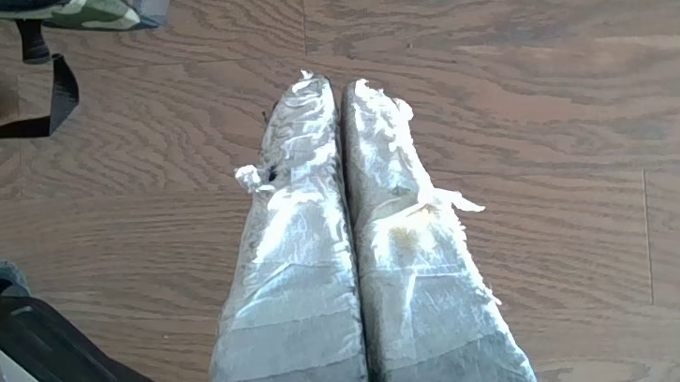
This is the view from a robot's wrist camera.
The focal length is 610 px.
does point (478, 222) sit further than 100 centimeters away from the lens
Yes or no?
No
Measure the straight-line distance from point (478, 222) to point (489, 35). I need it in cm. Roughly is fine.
Roughly 18 centimeters
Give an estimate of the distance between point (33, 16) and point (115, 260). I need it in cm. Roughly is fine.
Roughly 26 centimeters
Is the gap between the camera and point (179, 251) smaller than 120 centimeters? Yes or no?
Yes
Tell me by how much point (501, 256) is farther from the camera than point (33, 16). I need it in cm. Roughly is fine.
Roughly 16 centimeters
